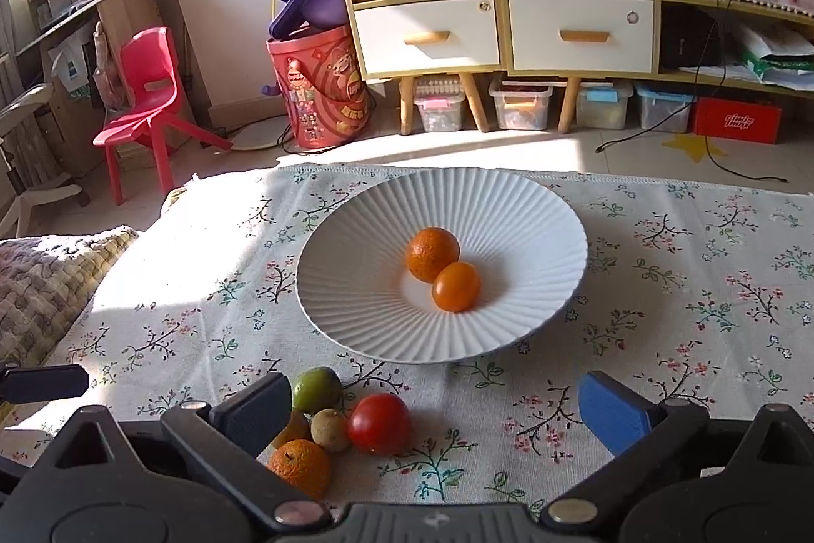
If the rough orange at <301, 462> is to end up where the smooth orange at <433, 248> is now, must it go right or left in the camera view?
right
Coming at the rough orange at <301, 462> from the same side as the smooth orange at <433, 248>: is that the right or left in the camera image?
right
